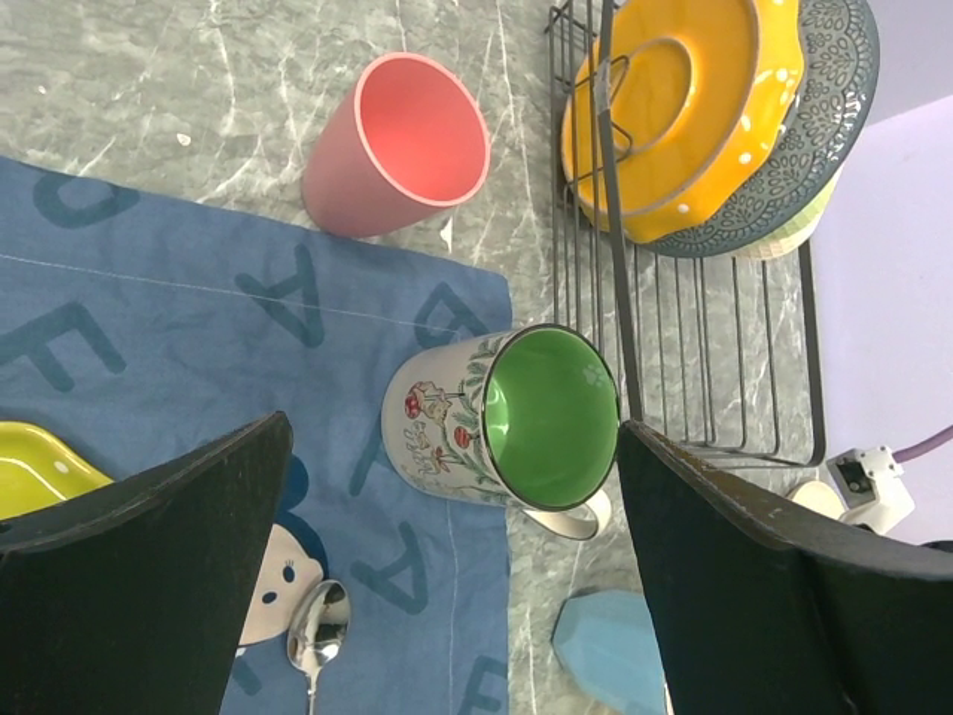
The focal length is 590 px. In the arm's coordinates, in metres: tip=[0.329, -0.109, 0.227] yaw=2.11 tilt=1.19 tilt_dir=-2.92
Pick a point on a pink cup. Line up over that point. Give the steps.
Pink cup: pixel (402, 152)
Going straight down, the gripper lands at: (228, 453)
Gap right in the picture: about 0.071 m
Gap up in the picture: about 0.181 m
Picture right, in the arm's axes = (cos(yaw), sin(yaw)) = (cos(2.11), sin(2.11)) = (-0.513, 0.858)
Picture up, in the arm's axes = (-sin(yaw), cos(yaw)) = (-0.858, -0.513)
Move = gap right * picture right + gap up * picture up = 0.071 * (-0.513, 0.858) + 0.181 * (-0.858, -0.513) = (-0.192, -0.032) m
Target = tip + move = (0.329, -0.109) + (-0.192, -0.032) = (0.137, -0.141) m
Distance to move = sqrt((-0.192)^2 + (-0.032)^2) = 0.195 m
Lined up before moving (within 0.02 m)? 0.195 >= 0.02, so no
